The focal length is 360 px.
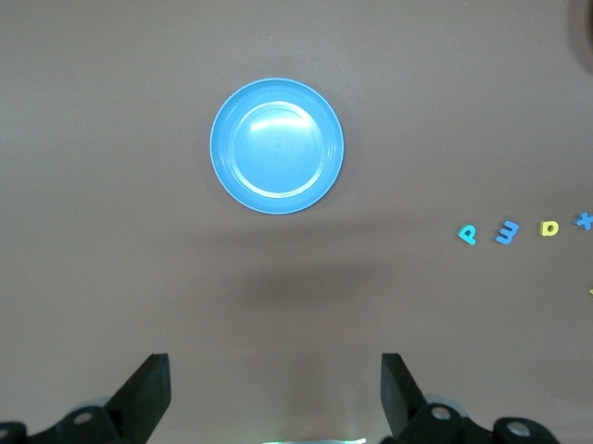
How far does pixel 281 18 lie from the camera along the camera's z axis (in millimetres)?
511

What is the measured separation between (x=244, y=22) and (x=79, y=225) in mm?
408

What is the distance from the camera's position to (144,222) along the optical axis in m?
0.575

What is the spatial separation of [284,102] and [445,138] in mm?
249

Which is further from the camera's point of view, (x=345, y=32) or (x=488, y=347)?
(x=488, y=347)

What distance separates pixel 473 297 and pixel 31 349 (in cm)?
76.6

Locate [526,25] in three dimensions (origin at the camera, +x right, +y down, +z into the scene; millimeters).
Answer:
(325, -287, 509)

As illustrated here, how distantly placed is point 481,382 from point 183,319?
1.746ft

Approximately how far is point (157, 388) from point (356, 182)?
46.5cm

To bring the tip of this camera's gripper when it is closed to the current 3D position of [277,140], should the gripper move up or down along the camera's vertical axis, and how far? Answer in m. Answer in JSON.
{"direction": "up", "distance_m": 0.193}

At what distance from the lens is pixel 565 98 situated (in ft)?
1.738

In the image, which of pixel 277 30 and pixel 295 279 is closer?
pixel 277 30

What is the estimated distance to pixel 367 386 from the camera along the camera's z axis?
63.3 cm

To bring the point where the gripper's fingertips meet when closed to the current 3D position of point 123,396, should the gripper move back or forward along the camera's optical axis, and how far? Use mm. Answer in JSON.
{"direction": "back", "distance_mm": 49}

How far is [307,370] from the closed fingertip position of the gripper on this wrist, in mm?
502

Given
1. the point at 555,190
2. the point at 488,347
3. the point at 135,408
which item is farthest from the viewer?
the point at 488,347

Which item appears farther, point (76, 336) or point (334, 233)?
point (76, 336)

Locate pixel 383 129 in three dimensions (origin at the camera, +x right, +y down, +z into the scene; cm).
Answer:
(12.7, -14.6, 54.3)

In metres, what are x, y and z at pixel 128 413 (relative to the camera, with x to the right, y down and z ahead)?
(-0.055, 0.060, 0.115)

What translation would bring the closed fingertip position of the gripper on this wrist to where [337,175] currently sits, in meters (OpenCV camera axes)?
(0.070, -0.141, 0.394)

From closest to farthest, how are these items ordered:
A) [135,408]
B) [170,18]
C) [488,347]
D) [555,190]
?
[135,408] → [170,18] → [555,190] → [488,347]

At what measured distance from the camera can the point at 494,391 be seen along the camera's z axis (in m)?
0.633

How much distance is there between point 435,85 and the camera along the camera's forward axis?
1.733 feet

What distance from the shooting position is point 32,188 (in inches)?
22.26

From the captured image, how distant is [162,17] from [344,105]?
0.291 metres

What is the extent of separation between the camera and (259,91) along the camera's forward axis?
0.522 metres

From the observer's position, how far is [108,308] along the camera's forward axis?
1.992 ft
